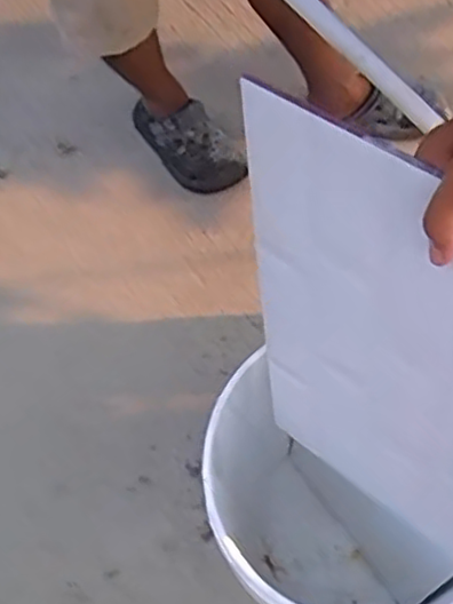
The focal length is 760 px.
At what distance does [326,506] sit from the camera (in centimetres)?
98.4

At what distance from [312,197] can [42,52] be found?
1.033 m

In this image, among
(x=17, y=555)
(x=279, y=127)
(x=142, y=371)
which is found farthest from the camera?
(x=142, y=371)

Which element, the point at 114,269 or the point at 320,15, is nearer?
the point at 320,15

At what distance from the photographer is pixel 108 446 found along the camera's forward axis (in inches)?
43.92

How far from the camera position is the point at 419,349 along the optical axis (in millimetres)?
504

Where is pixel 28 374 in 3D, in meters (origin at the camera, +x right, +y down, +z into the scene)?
(-0.307, 0.114, 1.186)

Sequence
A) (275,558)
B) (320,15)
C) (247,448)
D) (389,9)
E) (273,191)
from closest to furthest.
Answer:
1. (273,191)
2. (320,15)
3. (247,448)
4. (275,558)
5. (389,9)

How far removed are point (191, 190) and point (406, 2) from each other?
0.603 m

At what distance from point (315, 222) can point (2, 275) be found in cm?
87.6

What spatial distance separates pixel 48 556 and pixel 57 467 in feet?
0.429

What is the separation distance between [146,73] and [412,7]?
0.619m

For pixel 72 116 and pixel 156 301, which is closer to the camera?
pixel 156 301

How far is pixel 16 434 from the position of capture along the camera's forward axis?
114.8 cm

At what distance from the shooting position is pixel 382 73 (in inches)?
25.08

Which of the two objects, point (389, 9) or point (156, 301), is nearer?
point (156, 301)

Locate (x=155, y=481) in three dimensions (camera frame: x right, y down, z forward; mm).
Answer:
(-103, 258, 1080)

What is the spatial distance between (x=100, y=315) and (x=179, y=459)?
0.283 metres

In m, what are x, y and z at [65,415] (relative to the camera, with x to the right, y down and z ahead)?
(-0.243, 0.174, 1.153)

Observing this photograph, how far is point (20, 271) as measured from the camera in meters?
1.280

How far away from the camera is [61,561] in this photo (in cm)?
104.7

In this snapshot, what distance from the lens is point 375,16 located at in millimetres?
1502

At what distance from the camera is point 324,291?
0.546 m
